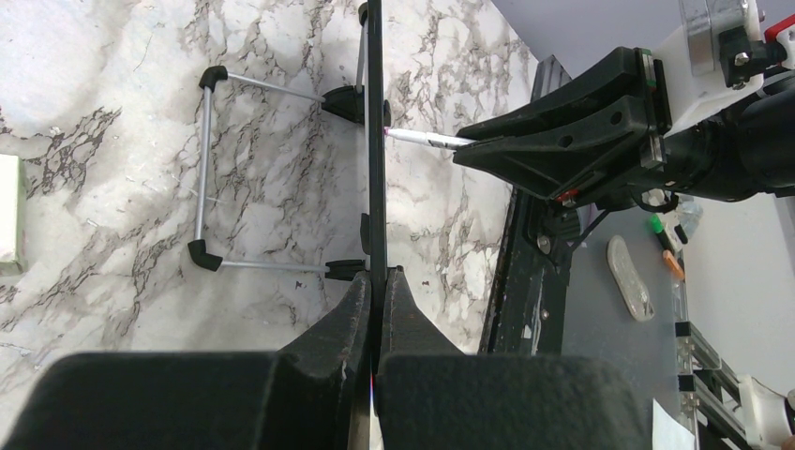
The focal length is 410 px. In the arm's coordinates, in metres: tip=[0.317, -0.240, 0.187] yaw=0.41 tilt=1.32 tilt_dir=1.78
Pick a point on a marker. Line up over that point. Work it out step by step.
Marker: at (431, 140)
Going straight down, the gripper lands at: (233, 332)
Offset right in the picture ≈ 0.090 m
Offset up in the picture ≈ 0.133 m
Picture right, in the arm's axes = (cos(yaw), sin(yaw)) = (cos(0.41), sin(0.41)) = (0.917, 0.399)
Picture up, in the arm's axes = (-sin(yaw), cos(yaw)) = (-0.399, 0.917)
Move = offset right × picture right + offset up × picture up = 0.090 × (0.917, 0.399) + 0.133 × (-0.399, 0.917) = (0.029, 0.158) m
New position = tip + move = (0.317, -0.240) + (0.029, 0.158) = (0.346, -0.082) m
Length of the move = √(0.029² + 0.158²) = 0.161 m
Already lined up (within 0.02 m)? 0.161 ≥ 0.02, so no
